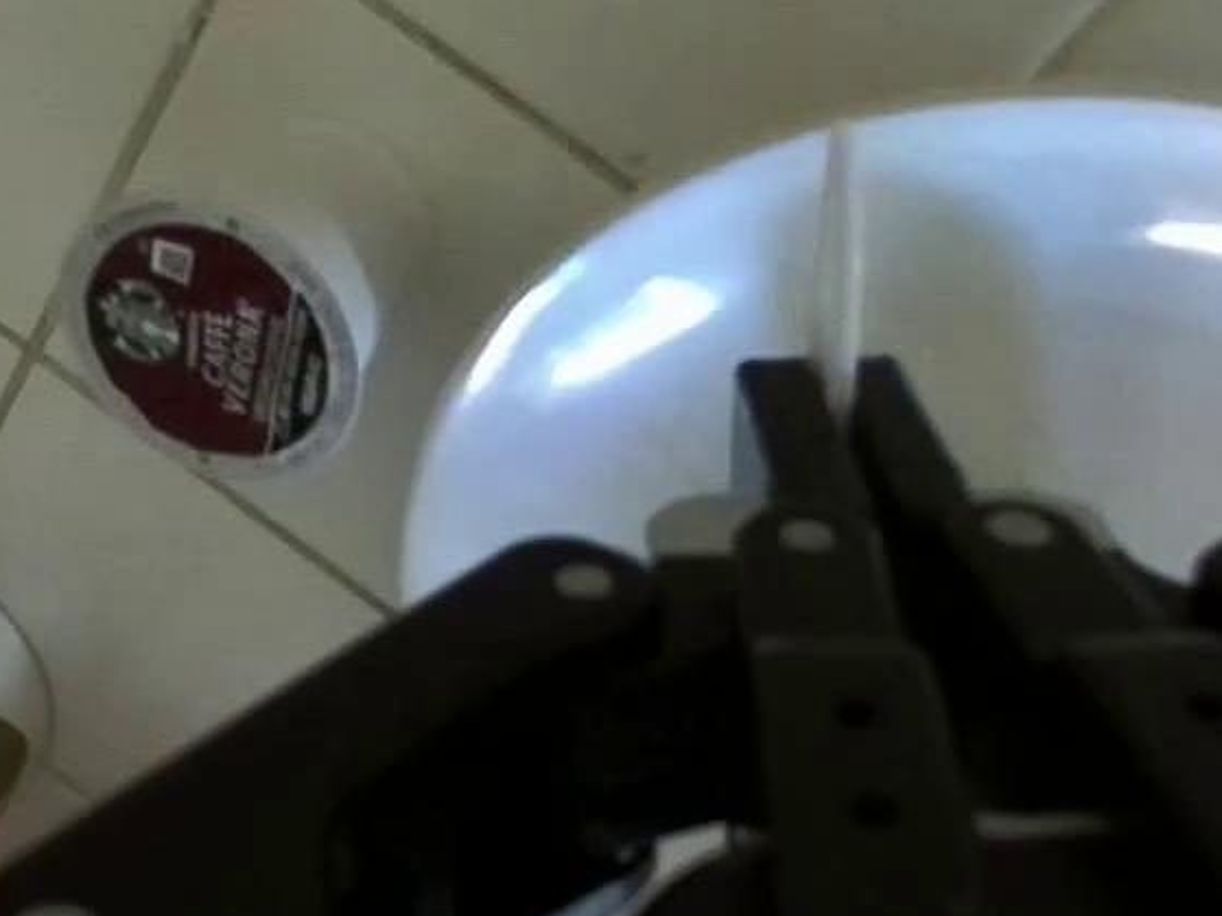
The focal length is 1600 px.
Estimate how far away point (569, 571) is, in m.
0.119
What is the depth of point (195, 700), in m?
0.357
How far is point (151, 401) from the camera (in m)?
0.254
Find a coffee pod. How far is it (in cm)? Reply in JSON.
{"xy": [237, 272], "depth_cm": 23.5}
